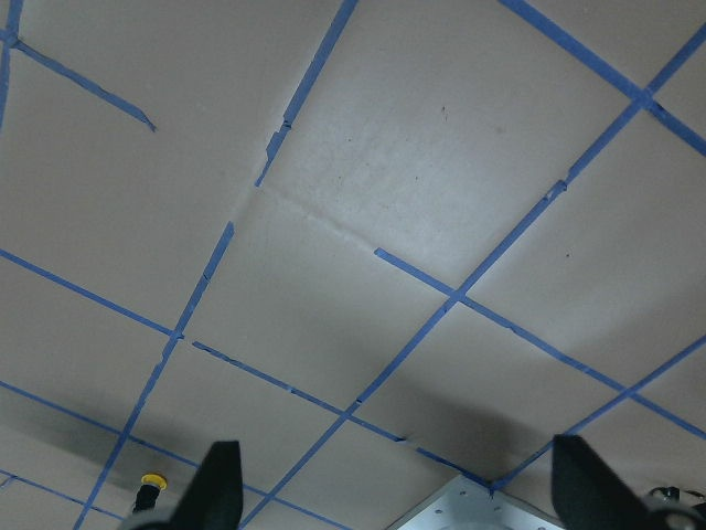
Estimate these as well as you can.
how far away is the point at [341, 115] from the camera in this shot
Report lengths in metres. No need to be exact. approximately 0.45 metres
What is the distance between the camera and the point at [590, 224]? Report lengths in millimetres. approximately 485 millimetres
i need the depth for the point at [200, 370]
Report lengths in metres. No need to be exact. approximately 0.65 metres
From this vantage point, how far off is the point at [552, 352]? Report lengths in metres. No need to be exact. approximately 0.58 metres
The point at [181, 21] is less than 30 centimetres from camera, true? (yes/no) no
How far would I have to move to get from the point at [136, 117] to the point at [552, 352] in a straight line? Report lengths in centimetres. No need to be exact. approximately 50 centimetres
